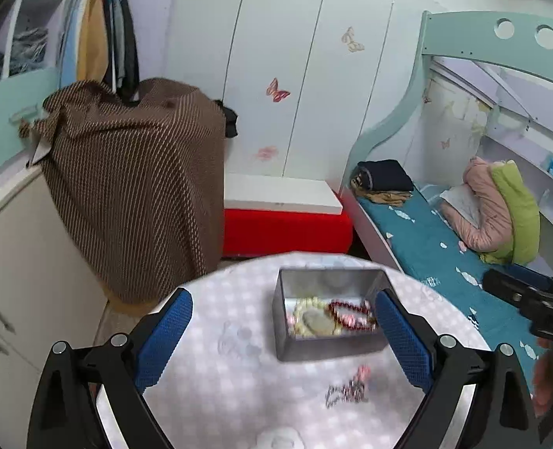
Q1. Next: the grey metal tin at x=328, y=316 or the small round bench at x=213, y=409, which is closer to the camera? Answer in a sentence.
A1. The small round bench is in front.

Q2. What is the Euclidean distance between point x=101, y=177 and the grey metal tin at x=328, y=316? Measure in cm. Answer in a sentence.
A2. I'd say 63.2 centimeters.

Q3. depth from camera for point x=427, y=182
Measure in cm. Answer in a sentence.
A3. I'd estimate 150.4 centimeters.

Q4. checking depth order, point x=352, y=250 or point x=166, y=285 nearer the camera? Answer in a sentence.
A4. That would be point x=166, y=285.

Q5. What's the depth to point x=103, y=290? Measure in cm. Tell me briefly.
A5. Approximately 81.5 centimeters.

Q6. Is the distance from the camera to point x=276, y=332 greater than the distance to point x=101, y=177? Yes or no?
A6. No.

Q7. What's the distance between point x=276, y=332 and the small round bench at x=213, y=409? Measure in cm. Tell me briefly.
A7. About 12.1 centimeters apart.

